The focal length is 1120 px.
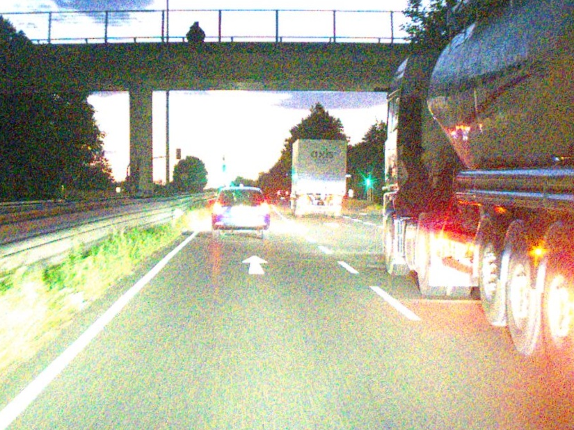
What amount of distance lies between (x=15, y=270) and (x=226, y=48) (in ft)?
81.2

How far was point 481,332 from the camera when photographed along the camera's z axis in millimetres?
11692

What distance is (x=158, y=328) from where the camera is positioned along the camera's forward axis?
37.9 feet

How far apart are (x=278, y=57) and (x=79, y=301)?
2308cm

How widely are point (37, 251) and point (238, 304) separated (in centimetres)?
254

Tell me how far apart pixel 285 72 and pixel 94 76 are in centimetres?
625

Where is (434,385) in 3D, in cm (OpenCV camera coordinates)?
(113, 124, 866)

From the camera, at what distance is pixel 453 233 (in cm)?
1378

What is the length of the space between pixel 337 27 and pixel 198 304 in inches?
882

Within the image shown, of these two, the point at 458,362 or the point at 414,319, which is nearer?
the point at 458,362

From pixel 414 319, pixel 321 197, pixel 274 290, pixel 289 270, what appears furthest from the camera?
pixel 321 197

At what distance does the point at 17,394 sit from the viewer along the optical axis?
26.2ft

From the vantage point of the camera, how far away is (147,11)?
35.5 metres

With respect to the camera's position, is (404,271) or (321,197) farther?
(321,197)

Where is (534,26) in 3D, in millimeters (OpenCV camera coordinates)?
(2275, -1656, 10302)

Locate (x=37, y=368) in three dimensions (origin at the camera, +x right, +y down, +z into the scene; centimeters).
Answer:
(-201, 118, 906)

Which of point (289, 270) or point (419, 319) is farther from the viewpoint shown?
point (289, 270)

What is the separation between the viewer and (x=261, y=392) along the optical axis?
8.29 m

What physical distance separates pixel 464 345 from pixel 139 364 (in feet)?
10.6

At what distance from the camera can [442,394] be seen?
817 cm

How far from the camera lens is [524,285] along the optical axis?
10.6 meters

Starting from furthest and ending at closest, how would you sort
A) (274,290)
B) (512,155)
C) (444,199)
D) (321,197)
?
(321,197), (444,199), (274,290), (512,155)

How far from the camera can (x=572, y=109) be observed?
939 centimetres
